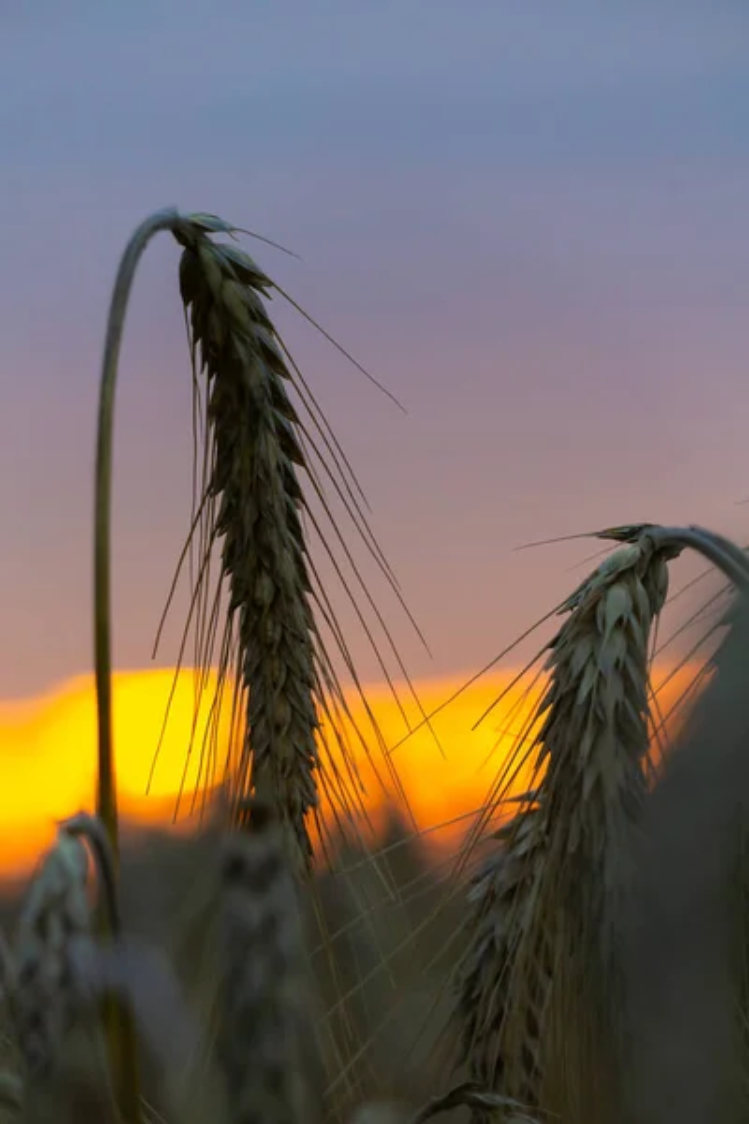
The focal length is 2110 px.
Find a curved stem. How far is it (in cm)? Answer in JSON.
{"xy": [102, 637], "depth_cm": 31.1}
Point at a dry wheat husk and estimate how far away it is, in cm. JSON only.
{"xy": [570, 855], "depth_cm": 32.2}
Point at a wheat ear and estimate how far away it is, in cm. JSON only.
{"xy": [259, 529], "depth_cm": 35.8}
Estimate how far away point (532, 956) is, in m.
0.333
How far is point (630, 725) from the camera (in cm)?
32.3
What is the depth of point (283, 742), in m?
0.351
